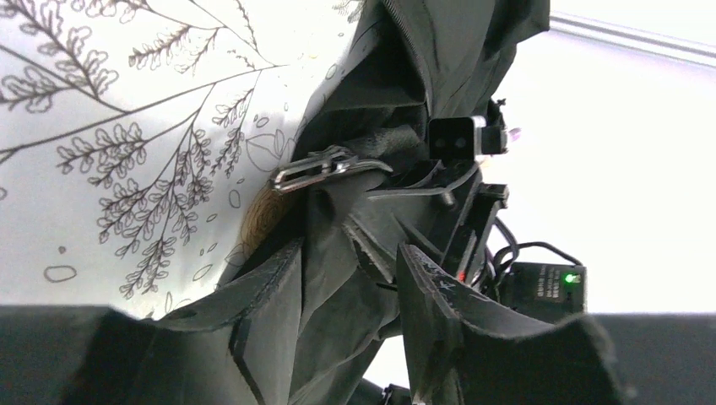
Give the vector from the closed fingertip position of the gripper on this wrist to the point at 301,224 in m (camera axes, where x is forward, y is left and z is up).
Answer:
(0.026, 0.026, 0.010)

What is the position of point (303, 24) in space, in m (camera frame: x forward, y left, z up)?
(0.125, 0.020, 0.063)

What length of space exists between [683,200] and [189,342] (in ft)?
3.121

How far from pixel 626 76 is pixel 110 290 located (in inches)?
36.43

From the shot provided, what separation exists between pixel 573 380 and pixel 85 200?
0.093 meters

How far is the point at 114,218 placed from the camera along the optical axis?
85 millimetres

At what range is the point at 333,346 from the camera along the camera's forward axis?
0.832 ft

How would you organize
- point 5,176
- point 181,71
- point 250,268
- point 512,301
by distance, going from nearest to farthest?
point 5,176 < point 181,71 < point 250,268 < point 512,301

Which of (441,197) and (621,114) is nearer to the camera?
(441,197)

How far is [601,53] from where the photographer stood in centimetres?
73.9

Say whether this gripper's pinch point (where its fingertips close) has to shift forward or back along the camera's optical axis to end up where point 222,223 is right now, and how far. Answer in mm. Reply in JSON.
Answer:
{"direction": "back", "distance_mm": 23}

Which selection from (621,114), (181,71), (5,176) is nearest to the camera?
(5,176)

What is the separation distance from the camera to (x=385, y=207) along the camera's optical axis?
203 millimetres

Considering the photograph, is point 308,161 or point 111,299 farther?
point 308,161

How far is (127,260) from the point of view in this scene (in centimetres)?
9.4

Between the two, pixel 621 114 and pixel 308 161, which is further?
pixel 621 114

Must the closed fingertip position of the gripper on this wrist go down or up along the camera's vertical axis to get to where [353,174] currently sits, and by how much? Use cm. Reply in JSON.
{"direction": "up", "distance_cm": 3.5}

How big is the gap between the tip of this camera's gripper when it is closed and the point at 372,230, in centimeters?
4.8

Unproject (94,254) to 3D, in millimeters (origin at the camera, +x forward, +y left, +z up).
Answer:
(84, 62, -11)

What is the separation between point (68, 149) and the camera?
0.070 metres

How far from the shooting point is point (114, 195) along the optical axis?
8.3 centimetres

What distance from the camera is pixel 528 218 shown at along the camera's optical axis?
814 millimetres

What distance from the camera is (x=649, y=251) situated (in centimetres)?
74.5

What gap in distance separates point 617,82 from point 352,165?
80.6 centimetres

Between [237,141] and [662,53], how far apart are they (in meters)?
0.900

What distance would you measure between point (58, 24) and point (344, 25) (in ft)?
0.361

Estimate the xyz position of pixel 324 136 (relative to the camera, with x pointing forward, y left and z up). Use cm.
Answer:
(17.0, 1.6, 3.3)
